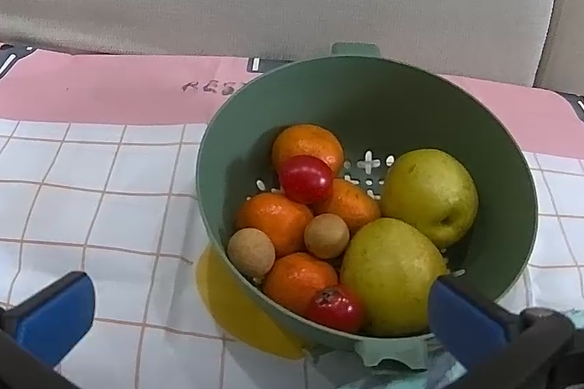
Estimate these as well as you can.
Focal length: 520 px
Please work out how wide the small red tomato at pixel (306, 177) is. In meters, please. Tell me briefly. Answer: Around 0.032 m, I'd say.
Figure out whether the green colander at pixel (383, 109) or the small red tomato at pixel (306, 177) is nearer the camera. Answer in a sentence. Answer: The small red tomato is the nearer one.
